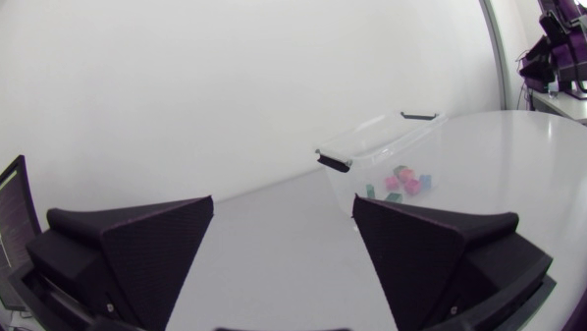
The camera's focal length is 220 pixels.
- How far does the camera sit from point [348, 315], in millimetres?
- 267 millimetres
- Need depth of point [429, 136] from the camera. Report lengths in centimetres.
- 39.3 centimetres
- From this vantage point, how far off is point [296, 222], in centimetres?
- 53.9 centimetres
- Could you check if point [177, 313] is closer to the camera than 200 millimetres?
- No
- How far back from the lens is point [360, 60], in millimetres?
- 717 millimetres
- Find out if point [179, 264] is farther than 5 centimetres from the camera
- Yes
